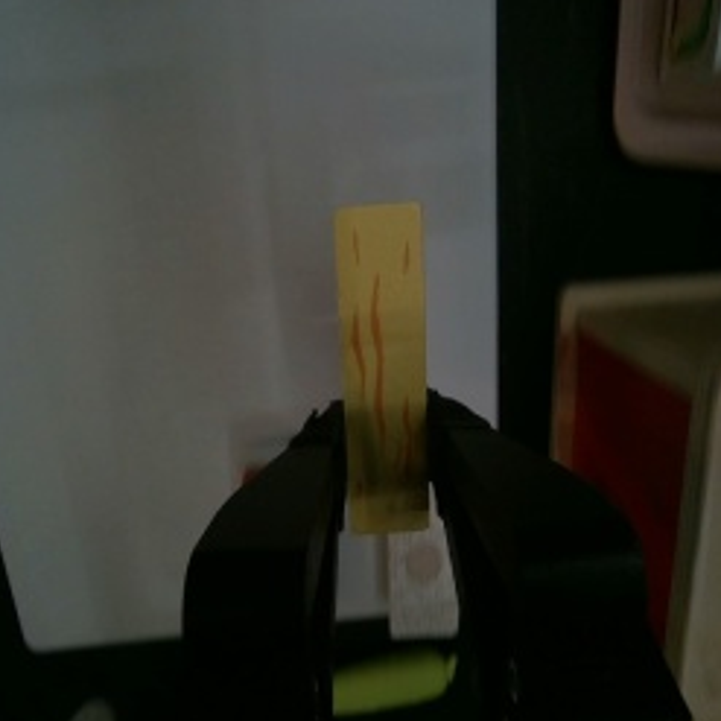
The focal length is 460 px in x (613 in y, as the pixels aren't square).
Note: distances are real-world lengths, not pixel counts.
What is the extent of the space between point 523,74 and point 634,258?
90mm

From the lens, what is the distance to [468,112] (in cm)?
21.6

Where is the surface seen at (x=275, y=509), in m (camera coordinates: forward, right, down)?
(0.085, -0.016, 0.021)

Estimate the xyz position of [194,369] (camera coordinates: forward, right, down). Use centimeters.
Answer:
(23.5, -8.5, 0.3)

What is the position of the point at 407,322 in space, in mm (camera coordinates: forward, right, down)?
(132, 13, -8)

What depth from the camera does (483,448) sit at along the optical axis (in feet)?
0.339

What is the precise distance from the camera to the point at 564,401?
238mm

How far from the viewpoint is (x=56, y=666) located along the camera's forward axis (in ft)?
0.868

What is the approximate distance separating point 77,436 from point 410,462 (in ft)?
0.640

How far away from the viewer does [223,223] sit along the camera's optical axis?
0.729 feet

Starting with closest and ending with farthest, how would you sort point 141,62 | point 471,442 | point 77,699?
point 471,442, point 141,62, point 77,699

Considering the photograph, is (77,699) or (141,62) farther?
(77,699)

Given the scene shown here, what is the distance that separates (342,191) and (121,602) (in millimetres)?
211

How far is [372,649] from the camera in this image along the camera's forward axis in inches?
10.59

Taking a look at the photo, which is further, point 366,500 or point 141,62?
point 141,62

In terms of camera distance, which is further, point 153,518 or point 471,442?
point 153,518

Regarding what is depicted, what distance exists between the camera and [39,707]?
26.9 centimetres

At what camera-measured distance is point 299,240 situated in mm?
225

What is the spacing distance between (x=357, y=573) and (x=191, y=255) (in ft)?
0.513

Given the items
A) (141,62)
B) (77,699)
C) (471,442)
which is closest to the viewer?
(471,442)

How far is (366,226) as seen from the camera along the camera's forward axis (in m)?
0.131

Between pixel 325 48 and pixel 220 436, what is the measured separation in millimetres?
152

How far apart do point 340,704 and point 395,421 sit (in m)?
0.196
